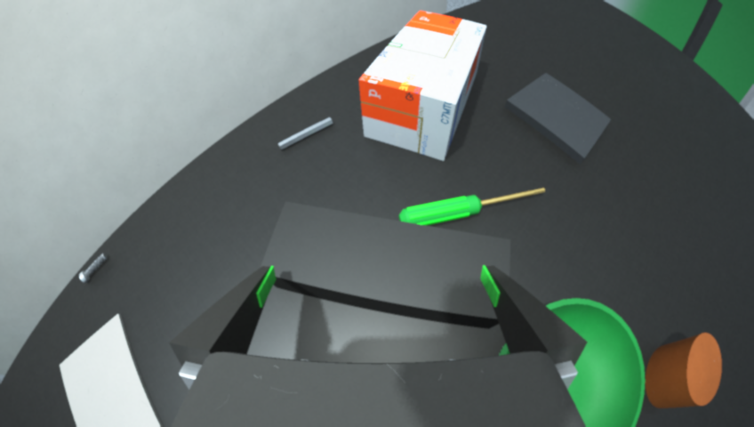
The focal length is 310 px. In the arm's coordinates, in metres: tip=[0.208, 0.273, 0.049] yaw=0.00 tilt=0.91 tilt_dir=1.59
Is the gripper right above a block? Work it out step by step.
Block: pixel (386, 264)
Spot straight below the gripper: (378, 281)
Error right in the image ≈ 0.004 m
Error up in the image ≈ 0.008 m
Image right, in the arm's axes = (cos(yaw), sin(yaw)) = (cos(0.00), sin(0.00)) = (1.000, 0.000)
Image up, in the arm's axes = (-sin(yaw), cos(yaw)) = (0.000, 1.000)
Move = error right · image right + error up · image up = 0.004 · (1.000, 0.000) + 0.008 · (0.000, 1.000) = (0.004, 0.008) m
Target = tip + move = (0.208, 0.273) + (0.004, 0.008) = (0.212, 0.281) m
Length of the move = √(0.004² + 0.008²) = 0.009 m
Lined up (within 0.02 m)? 0.009 < 0.02, so yes
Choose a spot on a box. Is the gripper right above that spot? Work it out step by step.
Box: pixel (421, 84)
Spot straight below the gripper: (378, 281)
Error right in the image ≈ 0.027 m
Error up in the image ≈ 0.111 m
Image right, in the arm's axes = (cos(yaw), sin(yaw)) = (cos(0.00), sin(0.00)) = (1.000, 0.000)
Image up, in the arm's axes = (-sin(yaw), cos(yaw)) = (0.000, 1.000)
Move = error right · image right + error up · image up = 0.027 · (1.000, 0.000) + 0.111 · (0.000, 1.000) = (0.027, 0.111) m
Target = tip + move = (0.208, 0.273) + (0.027, 0.111) = (0.235, 0.384) m
Length of the move = √(0.027² + 0.111²) = 0.114 m
Lined up (within 0.02 m)? 0.114 ≥ 0.02, so no
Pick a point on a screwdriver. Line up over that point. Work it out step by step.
Screwdriver: pixel (453, 208)
Spot straight below the gripper: (378, 281)
Error right in the image ≈ 0.043 m
Error up in the image ≈ 0.048 m
Image right, in the arm's axes = (cos(yaw), sin(yaw)) = (cos(0.00), sin(0.00)) = (1.000, 0.000)
Image up, in the arm's axes = (-sin(yaw), cos(yaw)) = (0.000, 1.000)
Move = error right · image right + error up · image up = 0.043 · (1.000, 0.000) + 0.048 · (0.000, 1.000) = (0.043, 0.048) m
Target = tip + move = (0.208, 0.273) + (0.043, 0.048) = (0.251, 0.321) m
Length of the move = √(0.043² + 0.048²) = 0.064 m
Lined up already (within 0.02 m)? 0.064 ≥ 0.02, so no
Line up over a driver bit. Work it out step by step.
Driver bit: pixel (305, 133)
Spot straight below the gripper: (378, 281)
Error right in the image ≈ -0.056 m
Error up in the image ≈ 0.119 m
Image right, in the arm's axes = (cos(yaw), sin(yaw)) = (cos(0.00), sin(0.00)) = (1.000, 0.000)
Image up, in the arm's axes = (-sin(yaw), cos(yaw)) = (0.000, 1.000)
Move = error right · image right + error up · image up = -0.056 · (1.000, 0.000) + 0.119 · (0.000, 1.000) = (-0.056, 0.119) m
Target = tip + move = (0.208, 0.273) + (-0.056, 0.119) = (0.152, 0.392) m
Length of the move = √((-0.056)² + 0.119²) = 0.132 m
Lined up already (within 0.02 m)? 0.132 ≥ 0.02, so no
